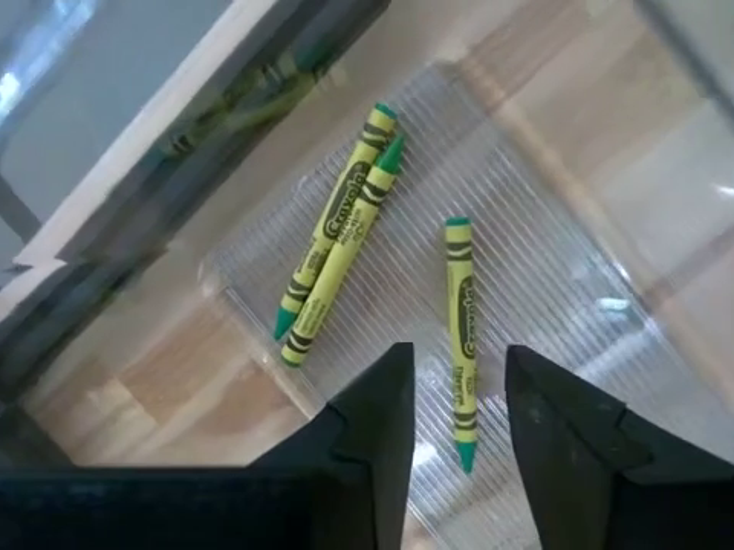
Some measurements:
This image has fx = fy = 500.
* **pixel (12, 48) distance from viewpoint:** 0.210 meters.
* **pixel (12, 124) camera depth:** 0.216 meters.
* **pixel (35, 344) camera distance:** 0.212 meters.
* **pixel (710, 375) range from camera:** 0.161 meters.
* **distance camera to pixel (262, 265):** 0.196 meters.
